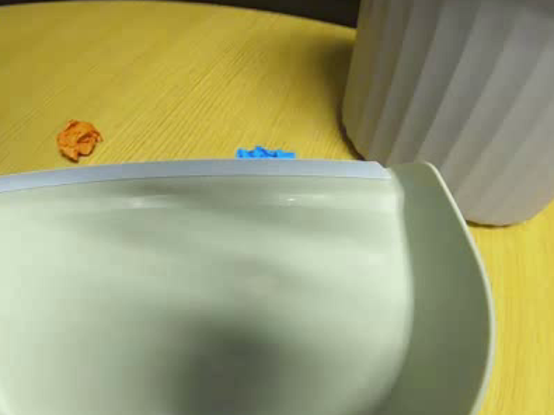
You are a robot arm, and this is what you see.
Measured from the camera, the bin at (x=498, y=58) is 0.210 metres away.
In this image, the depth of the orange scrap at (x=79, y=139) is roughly 0.304 metres.
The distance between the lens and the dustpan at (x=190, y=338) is 0.156 metres.
